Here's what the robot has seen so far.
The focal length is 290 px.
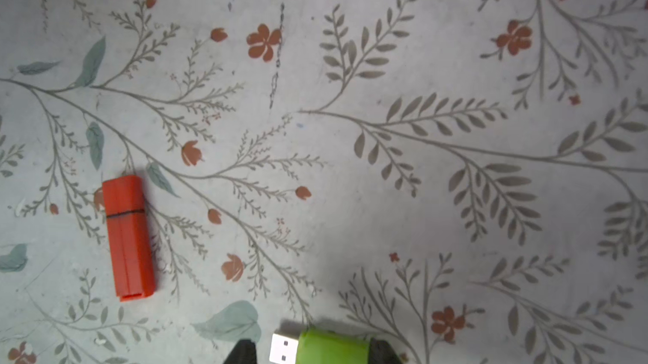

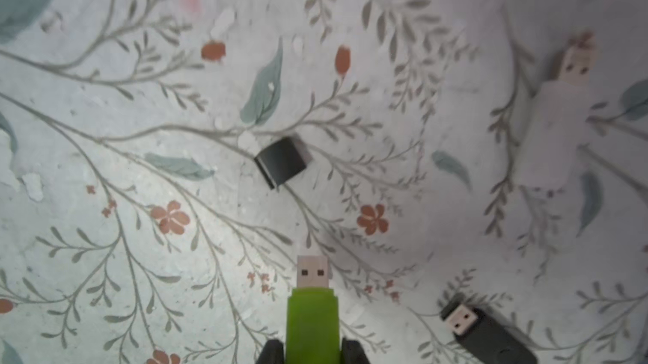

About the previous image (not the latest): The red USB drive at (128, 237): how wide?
1.9 centimetres.
